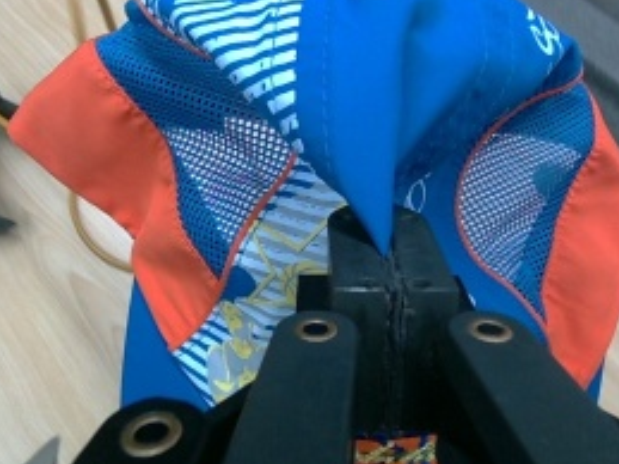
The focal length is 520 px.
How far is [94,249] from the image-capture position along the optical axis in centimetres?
41.3

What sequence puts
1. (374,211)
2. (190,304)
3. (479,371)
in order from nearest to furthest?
(479,371) < (374,211) < (190,304)

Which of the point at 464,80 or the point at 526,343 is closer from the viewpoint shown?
the point at 526,343

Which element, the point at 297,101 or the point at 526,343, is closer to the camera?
the point at 526,343

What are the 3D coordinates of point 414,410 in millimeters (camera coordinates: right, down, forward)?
(17, 29, 84)

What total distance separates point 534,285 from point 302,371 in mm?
103

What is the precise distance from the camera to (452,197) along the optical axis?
0.136 m

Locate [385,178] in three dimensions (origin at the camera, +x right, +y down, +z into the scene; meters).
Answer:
(0.015, -0.010, 0.097)

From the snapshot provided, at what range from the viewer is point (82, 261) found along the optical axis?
16.17 inches

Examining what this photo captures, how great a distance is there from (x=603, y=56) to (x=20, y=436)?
158.9 cm

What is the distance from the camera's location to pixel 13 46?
503 millimetres

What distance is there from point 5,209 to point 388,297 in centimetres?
43.0

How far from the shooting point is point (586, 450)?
0.050 meters

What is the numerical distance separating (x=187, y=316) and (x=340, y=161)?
7.4 centimetres

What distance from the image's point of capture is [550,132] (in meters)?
0.132

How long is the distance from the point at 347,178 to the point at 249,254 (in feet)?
0.154

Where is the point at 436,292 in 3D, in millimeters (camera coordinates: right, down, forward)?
(20, 9, 80)

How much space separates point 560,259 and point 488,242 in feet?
0.076

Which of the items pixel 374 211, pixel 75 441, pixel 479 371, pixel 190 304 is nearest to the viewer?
pixel 479 371

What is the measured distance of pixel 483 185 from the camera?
0.445ft

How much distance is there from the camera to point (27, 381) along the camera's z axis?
1.216 ft

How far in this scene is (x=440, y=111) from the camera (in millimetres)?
112

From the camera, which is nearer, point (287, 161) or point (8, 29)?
point (287, 161)
